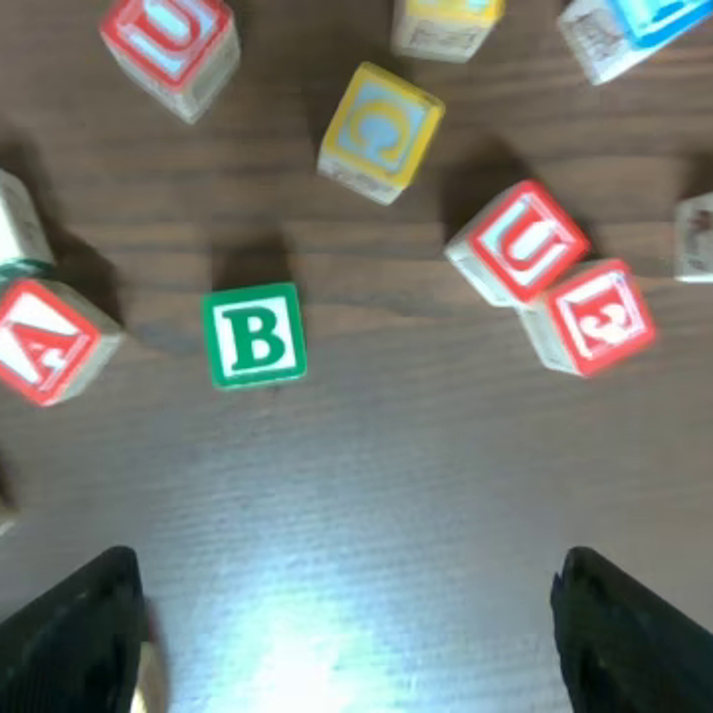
width across the red-lettered cube at (521,244) (cm) = 3.7
true width of the green-faced block at (252,317) (cm) = 3.0
